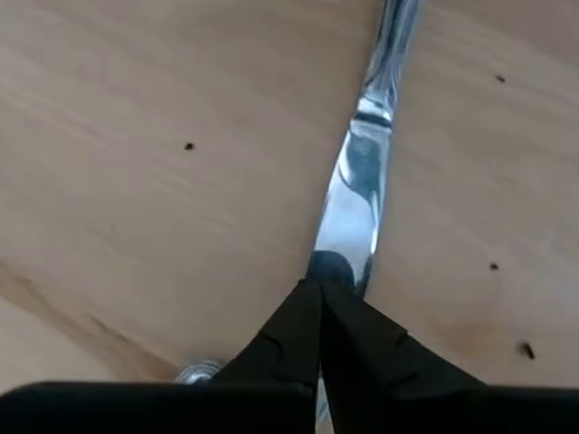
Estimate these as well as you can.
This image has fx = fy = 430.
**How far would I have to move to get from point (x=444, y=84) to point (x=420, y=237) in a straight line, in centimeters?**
4.8 centimeters.

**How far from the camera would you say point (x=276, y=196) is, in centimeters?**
13.3 centimeters.

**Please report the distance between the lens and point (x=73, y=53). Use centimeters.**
13.9 centimeters.

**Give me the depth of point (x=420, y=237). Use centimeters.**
13.0 centimeters.

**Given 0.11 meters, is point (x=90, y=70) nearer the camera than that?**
No.

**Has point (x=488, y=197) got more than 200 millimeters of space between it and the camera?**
No.

